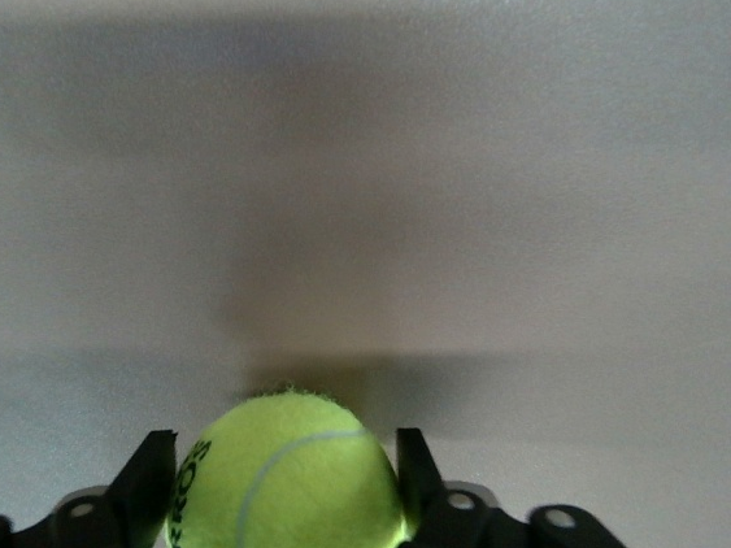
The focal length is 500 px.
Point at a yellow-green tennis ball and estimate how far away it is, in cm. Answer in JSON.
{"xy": [284, 491], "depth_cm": 11.8}
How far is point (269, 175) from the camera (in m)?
0.131
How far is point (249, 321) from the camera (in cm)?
15.1
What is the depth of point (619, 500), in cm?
17.3
